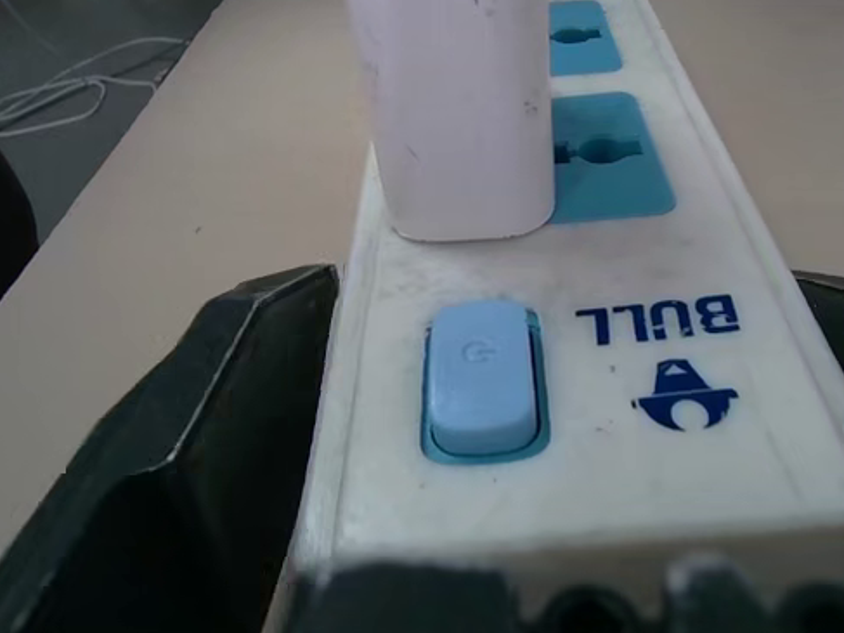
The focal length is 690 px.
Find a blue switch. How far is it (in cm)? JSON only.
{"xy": [480, 380], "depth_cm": 6.8}
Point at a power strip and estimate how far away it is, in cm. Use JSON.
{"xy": [707, 430], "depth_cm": 6.5}
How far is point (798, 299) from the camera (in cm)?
7.4
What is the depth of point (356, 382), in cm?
7.1
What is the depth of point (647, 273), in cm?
7.9
